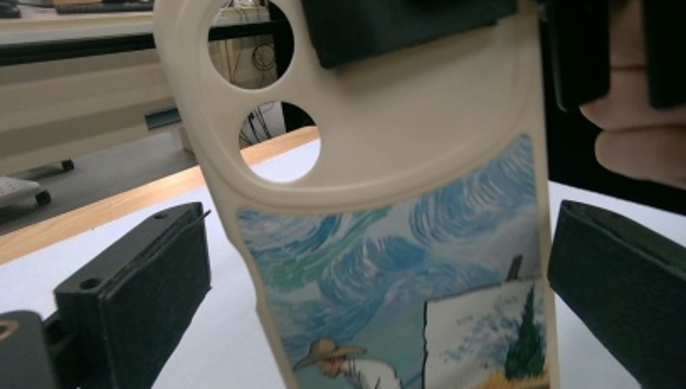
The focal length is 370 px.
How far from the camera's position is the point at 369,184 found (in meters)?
0.073

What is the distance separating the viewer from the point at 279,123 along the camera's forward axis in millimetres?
1928

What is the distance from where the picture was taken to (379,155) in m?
0.072

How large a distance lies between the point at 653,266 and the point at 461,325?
41 mm

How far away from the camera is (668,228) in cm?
35.2

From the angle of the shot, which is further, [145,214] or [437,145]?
[145,214]

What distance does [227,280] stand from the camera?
0.295 metres

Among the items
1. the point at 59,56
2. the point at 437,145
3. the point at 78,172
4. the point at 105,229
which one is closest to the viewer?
the point at 437,145

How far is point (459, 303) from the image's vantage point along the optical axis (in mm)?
86

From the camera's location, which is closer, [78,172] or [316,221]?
[316,221]

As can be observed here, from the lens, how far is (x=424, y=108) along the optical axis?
0.070m

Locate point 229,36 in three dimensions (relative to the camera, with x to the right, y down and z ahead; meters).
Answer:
(-0.365, -0.508, 1.161)

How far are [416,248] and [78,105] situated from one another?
146.8 centimetres

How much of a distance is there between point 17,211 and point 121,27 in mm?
1007

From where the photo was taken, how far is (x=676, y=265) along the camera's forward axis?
71mm

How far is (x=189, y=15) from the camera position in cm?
6.4

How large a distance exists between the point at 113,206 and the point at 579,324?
0.478m

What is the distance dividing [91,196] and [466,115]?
1980 millimetres

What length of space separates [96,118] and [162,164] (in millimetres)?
699

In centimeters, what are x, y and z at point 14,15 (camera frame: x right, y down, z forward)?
(-98.9, -53.6, 107.9)

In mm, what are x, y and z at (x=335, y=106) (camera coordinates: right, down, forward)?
(-1, -16, 67)

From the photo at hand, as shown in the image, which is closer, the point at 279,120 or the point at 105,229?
the point at 105,229

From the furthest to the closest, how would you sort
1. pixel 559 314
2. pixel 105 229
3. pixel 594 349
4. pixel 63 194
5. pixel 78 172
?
pixel 78 172, pixel 63 194, pixel 105 229, pixel 559 314, pixel 594 349
